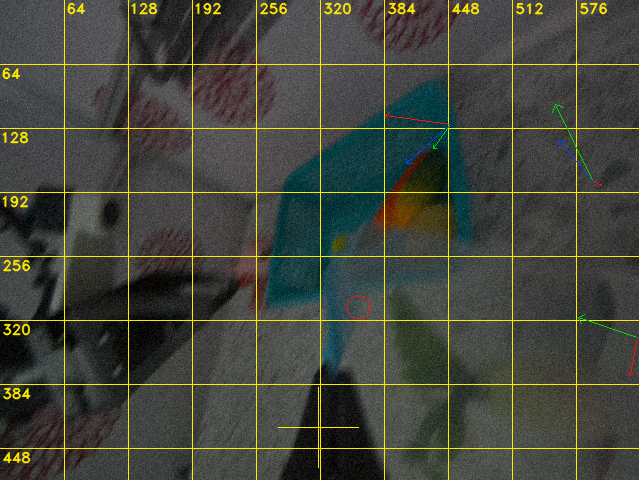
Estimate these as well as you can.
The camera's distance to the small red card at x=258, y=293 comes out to 26.8 inches.
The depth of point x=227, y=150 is 29.1 inches.
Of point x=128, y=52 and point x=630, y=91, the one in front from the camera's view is point x=630, y=91.
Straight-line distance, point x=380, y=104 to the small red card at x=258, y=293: 19.4 inches.
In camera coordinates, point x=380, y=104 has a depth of 21.1 inches.
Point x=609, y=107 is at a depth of 11.1 inches.
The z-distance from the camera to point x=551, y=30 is 14.4 inches.
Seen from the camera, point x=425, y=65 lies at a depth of 17.8 inches.
